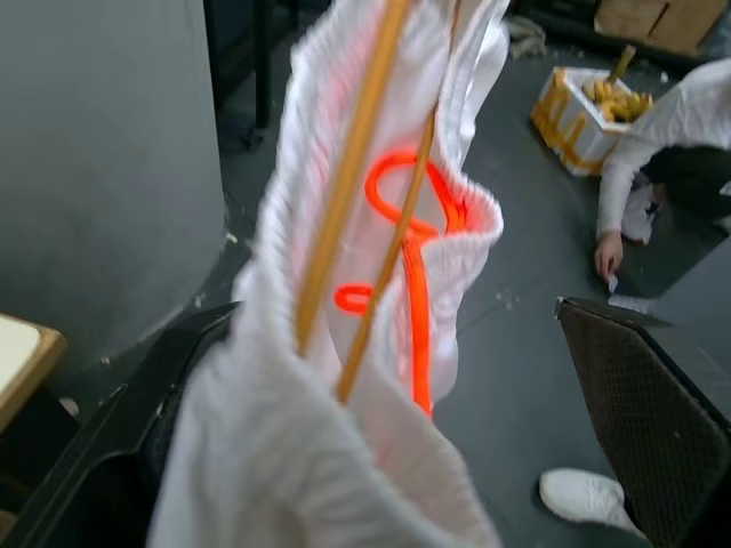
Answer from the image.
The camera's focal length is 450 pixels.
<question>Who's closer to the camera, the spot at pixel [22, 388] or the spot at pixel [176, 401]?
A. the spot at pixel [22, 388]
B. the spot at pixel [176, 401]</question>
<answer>B</answer>
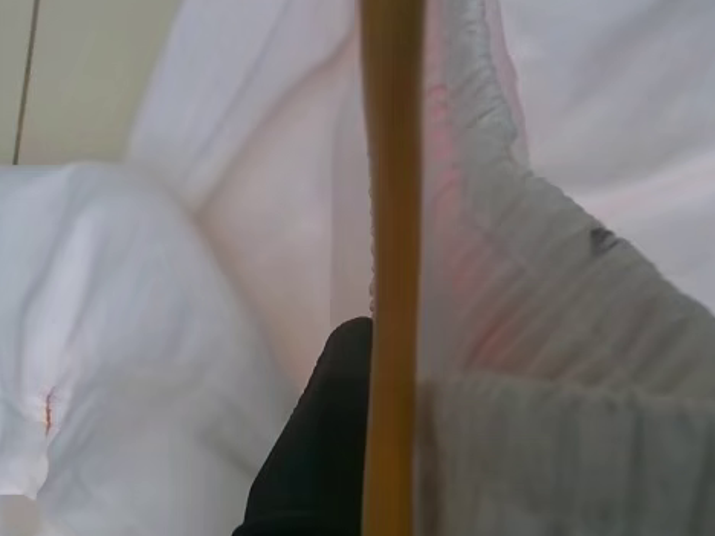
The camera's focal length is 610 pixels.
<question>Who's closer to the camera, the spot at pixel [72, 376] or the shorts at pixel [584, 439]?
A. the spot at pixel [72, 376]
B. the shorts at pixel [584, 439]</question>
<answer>B</answer>
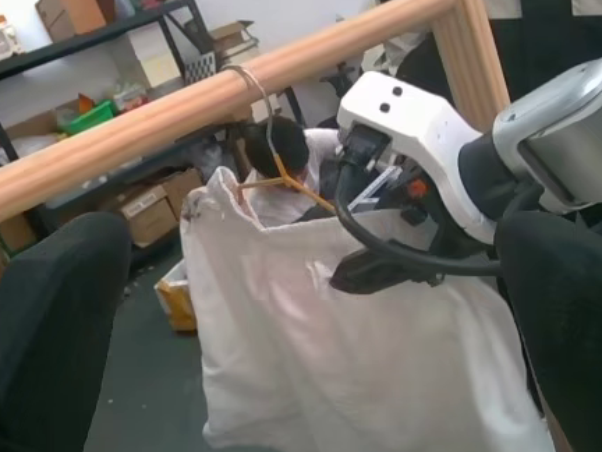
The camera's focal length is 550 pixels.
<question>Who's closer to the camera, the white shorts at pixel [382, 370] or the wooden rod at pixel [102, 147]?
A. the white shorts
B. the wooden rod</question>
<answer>B</answer>
